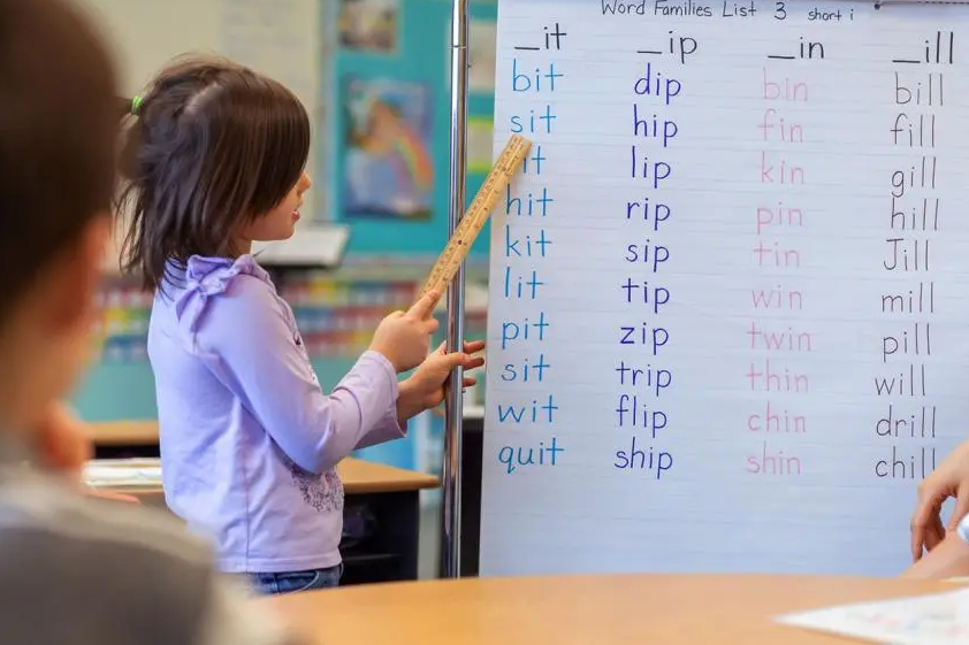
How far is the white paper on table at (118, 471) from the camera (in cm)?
270.1
